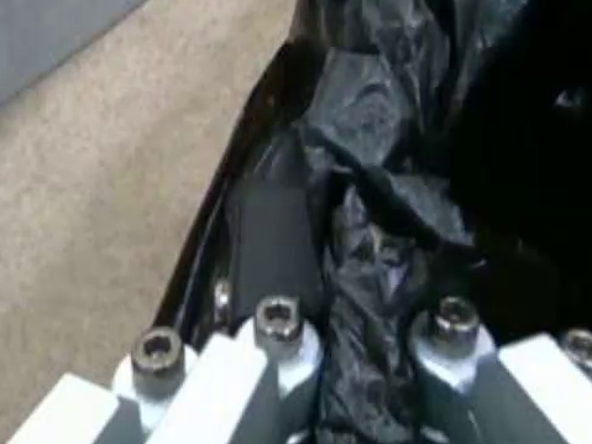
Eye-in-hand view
Which has more distance from the camera: the spot at pixel (24, 260) or the spot at pixel (228, 26)? Answer: the spot at pixel (228, 26)
So how far away from us is the spot at pixel (186, 178) in this picture (centimetres)? Answer: 57.7 cm
How much distance lies between the spot at pixel (186, 178) and the spot at pixel (147, 63), point to point (centimetres)? Answer: 12.0 cm
From the camera, how far is the spot at pixel (53, 351) (centimetres)? Answer: 48.2 cm
what is distance of the spot at pixel (29, 205) to the camera
Answer in centimetres. Answer: 53.3 cm
the depth at the spot at pixel (114, 121) (centimetres)? Answer: 59.0 cm
I need the actual distance from the spot at pixel (53, 351) to the spot at pixel (24, 260), not the on-screen one. Answer in centimetres. Answer: 7.2 cm
